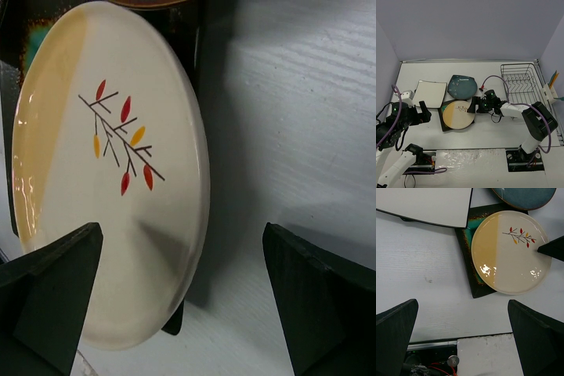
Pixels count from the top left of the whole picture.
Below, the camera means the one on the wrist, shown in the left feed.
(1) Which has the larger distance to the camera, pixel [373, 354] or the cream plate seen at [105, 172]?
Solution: The cream plate seen at [105, 172]
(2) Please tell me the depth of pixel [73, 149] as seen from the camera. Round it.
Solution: 8 inches
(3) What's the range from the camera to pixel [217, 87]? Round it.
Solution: 6 inches
